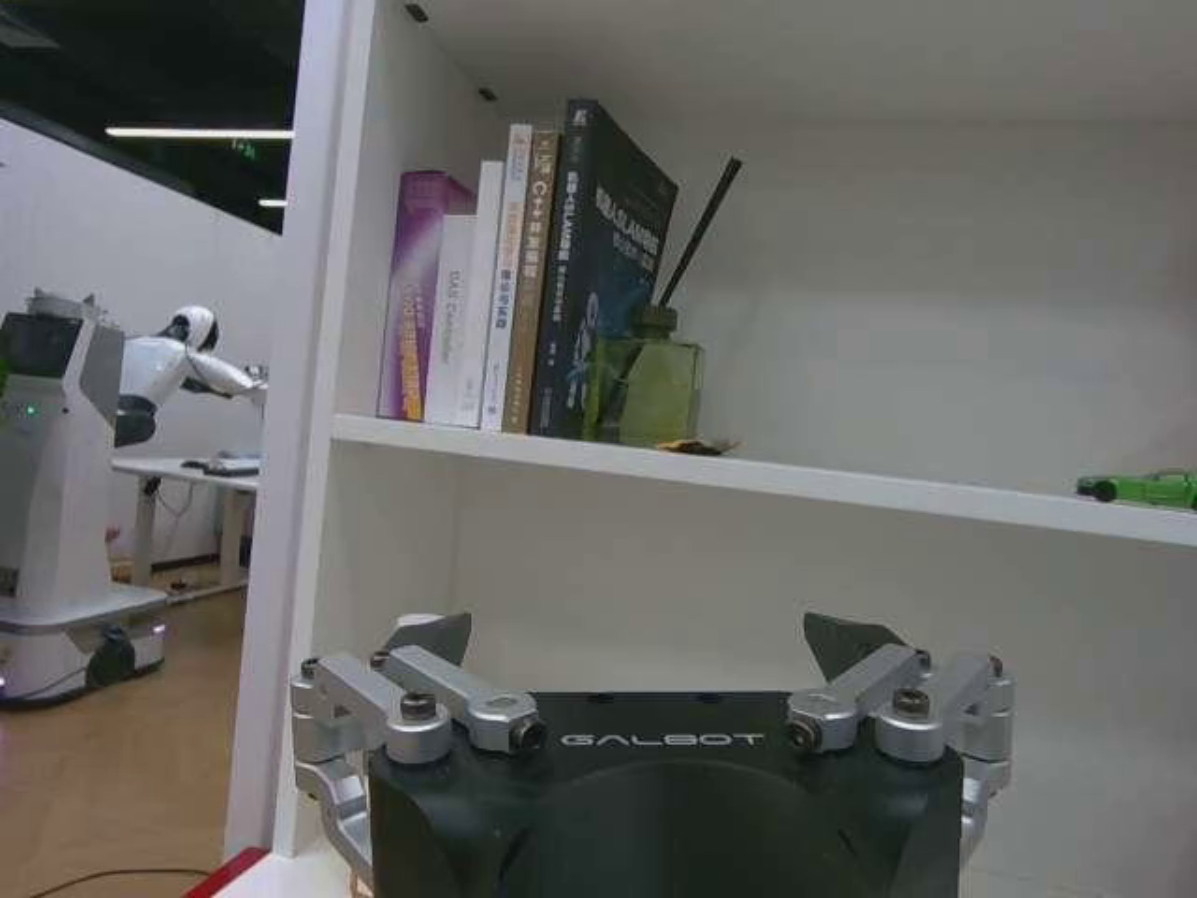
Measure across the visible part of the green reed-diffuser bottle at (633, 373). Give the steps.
True size: about 9.0 cm
Edges: (592, 369), (700, 381)
Size in pixels = sqrt((700 - 592)^2 + (381 - 369)^2) = 109 px
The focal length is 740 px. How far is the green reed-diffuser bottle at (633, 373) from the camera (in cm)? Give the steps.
Depth = focal length * true size / size in pixels = 740 * 9.0 / 109 = 61.1 cm
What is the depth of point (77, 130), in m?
5.969
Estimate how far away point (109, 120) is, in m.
6.261
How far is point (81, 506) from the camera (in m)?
2.407
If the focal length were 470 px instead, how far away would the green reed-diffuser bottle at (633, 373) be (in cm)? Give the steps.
Depth = focal length * true size / size in pixels = 470 * 9.0 / 109 = 38.8 cm
